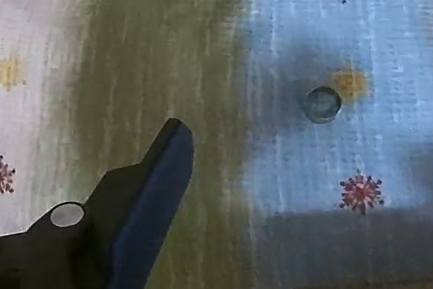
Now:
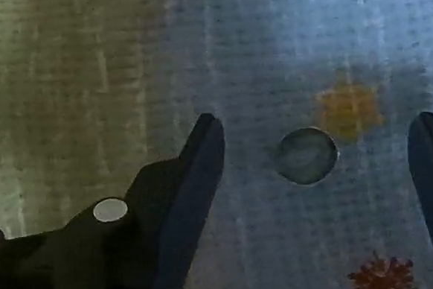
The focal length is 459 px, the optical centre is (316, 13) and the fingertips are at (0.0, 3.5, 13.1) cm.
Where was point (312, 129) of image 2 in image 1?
[329, 89]
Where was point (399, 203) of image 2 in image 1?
[375, 143]
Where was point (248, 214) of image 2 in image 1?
[284, 136]
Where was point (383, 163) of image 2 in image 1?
[368, 118]
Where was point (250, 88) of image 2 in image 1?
[293, 64]
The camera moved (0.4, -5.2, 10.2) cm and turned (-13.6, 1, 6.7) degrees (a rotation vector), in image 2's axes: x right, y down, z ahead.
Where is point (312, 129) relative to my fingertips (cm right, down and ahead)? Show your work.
In image 1: (329, 89)
Lens distortion: small
Corrected for the turn = (329, 89) rotated by (13.6, -1, -6.7) degrees = (323, -22)
Disparity in y = -22 − 129 = -151 px
Pixels from centre = -22 − 13 = -35 px
Depth = (focal length × move down − pixels from centre × move ahead) / disparity = (459 × (-5.2) − (-35) × 10.2) / (-151) = (-2386.8 − (-357)) / (-151) = -2029.8 / (-151) = 13.4 cm
Right of the camera = (x − centre x) × depth / focal length = (312 − 316) × 13.4 / 459 = -0.1 cm
Down from the camera = (y − centre y) × depth / focal length = (129 − 13) × 13.4 / 459 = 3.4 cm
From the fingertips = (right, down, depth) − fingertips = (-0.1, 3.4, 13.4) − (0.0, 3.5, 13.1) = (-0.1, -0.1, 0.3) cm
Would the fingertips close on that exact spot? yes
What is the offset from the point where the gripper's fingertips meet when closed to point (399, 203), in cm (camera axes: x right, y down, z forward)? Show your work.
In image 1: (375, 143)
Lens distortion: significant, but it mostly cancels in the depth
Corrected for the turn = (375, 143) rotated by (13.6, -1, -6.7) degrees = (373, 24)
Disparity in y = 24 − 203 = -179 px
Pixels from centre = 24 − 13 = 11 px
Depth = (focal length × move down − pixels from centre × move ahead) / disparity = (459 × (-5.2) − 11 × 10.2) / (-179) = (-2386.8 − 112.2) / (-179) = -2499 / (-179) = 14.0 cm
Right of the camera ≈ 2.7 cm
Down from the camera ≈ 6.3 cm
From the fingertips = (right, down, depth) − fingertips = (2.7, 6.3, 14.0) − (0.0, 3.5, 13.1) = (2.7, 2.8, 0.9) cm
Would the fingertips close on that exact spot? no
